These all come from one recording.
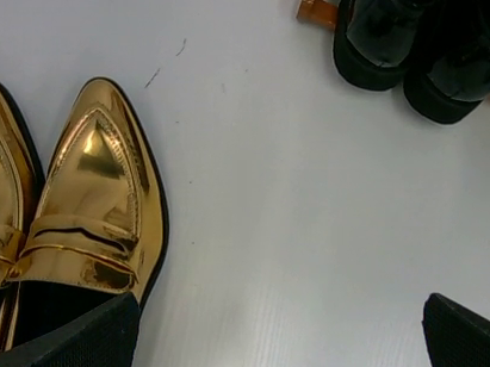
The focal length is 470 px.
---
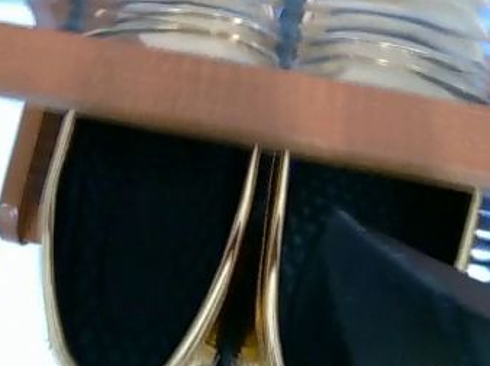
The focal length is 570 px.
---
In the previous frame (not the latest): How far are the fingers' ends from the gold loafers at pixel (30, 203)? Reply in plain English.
roughly 29.2 centimetres
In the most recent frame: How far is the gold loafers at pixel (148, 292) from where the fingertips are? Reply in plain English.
I estimate 4.5 centimetres.
